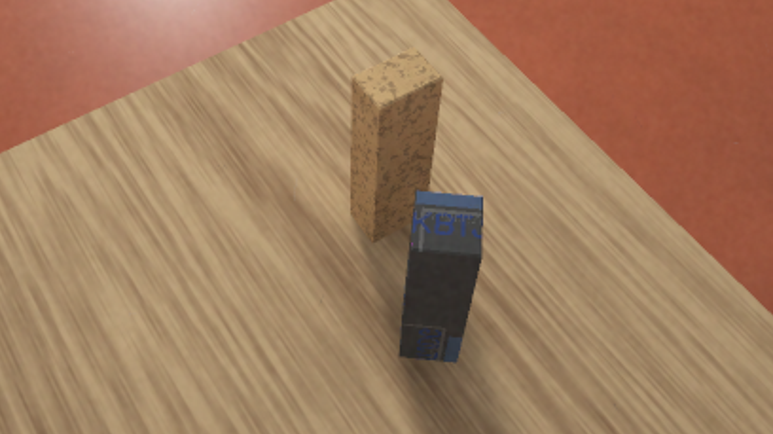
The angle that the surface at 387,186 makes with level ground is 90°.
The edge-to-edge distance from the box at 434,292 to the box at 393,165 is 33 mm.
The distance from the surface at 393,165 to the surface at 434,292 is 64 mm.
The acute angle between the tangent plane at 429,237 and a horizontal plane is 0°.
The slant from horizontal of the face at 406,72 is 0°.
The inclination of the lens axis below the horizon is 57°.
